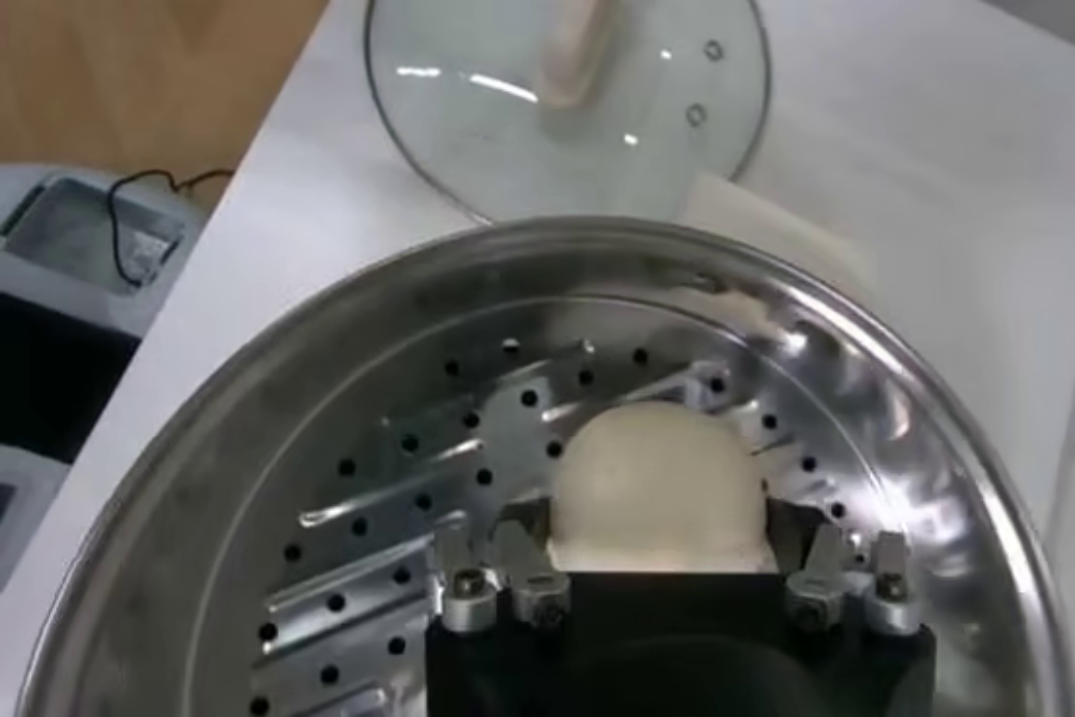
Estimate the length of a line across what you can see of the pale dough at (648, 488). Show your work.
True size ≈ 7.6 cm
Endpoints: (552, 488), (764, 488)
Size in pixels = 764 − 552 = 212 px
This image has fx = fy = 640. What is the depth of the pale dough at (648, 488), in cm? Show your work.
Depth = focal length × true size ÷ size in pixels = 640 × 7.6 ÷ 212 = 22.9 cm
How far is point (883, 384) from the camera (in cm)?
22.0
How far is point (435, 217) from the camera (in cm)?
41.5
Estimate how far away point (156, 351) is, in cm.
38.1
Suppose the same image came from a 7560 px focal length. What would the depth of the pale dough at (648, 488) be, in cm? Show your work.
Depth = focal length × true size ÷ size in pixels = 7560 × 7.6 ÷ 212 = 271.0 cm
